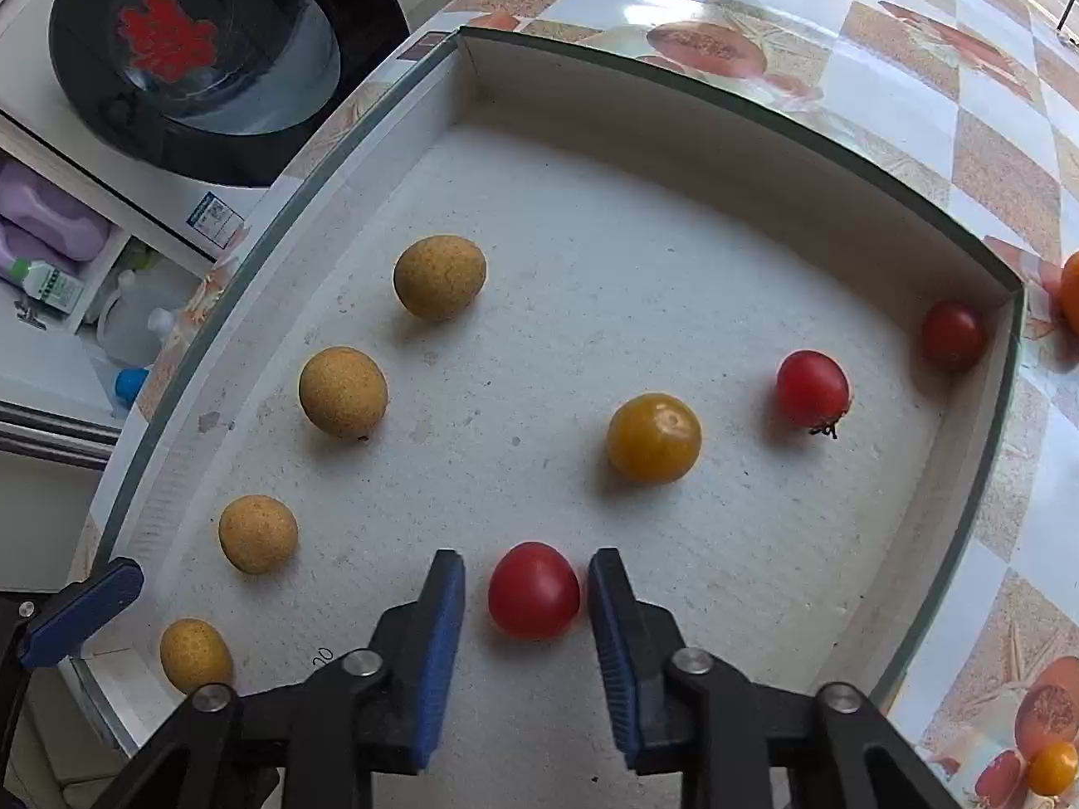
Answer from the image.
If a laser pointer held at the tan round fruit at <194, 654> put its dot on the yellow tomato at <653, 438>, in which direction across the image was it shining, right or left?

right

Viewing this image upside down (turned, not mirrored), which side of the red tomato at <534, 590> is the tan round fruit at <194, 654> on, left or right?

right

